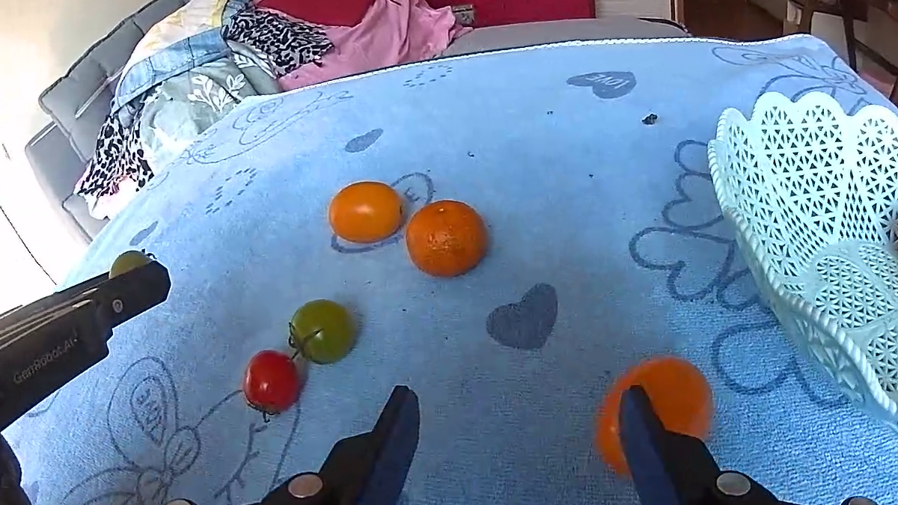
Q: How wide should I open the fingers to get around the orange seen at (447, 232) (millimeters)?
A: roughly 40 mm
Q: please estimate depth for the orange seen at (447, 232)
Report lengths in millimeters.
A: Depth: 212 mm.
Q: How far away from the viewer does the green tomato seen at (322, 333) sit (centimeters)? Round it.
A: Roughly 19 cm.
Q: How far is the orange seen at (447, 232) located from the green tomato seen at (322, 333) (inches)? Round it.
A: That's roughly 3 in.
